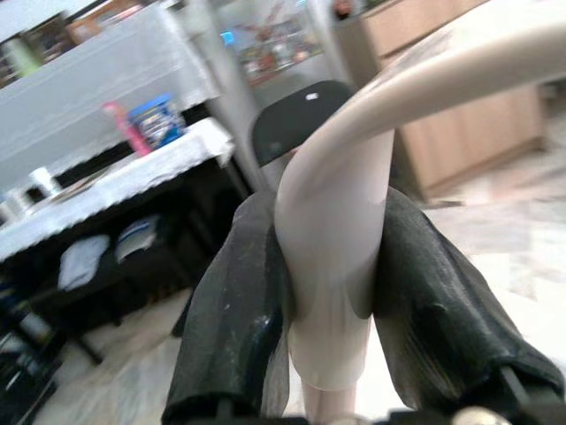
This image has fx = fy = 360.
Query: Between the dustpan handle at (332, 230) and the point at (354, 258), what's the distance?
Result: 0.9 cm.
Query: Between the point at (97, 201) and the point at (509, 53), what's the distance?
(A) 147.8 cm
(B) 240.4 cm
Result: A
Query: Between the point at (285, 382) and the point at (376, 305), what's the distance?
(A) 2.6 cm
(B) 20.2 cm
(C) 5.1 cm
(D) 10.2 cm
Result: A
Query: Between the point at (539, 283) and the point at (302, 184), what's the distance?
(A) 30.8 cm
(B) 60.3 cm
(C) 118.2 cm
Result: C
Query: Let me know the depth of the dustpan handle at (332, 230).
(A) 4.5 cm
(B) 6.4 cm
Result: B
Query: Give the depth of the point at (354, 258) relative to the camera.
(A) 4.1 cm
(B) 2.5 cm
(C) 6.8 cm
Result: C
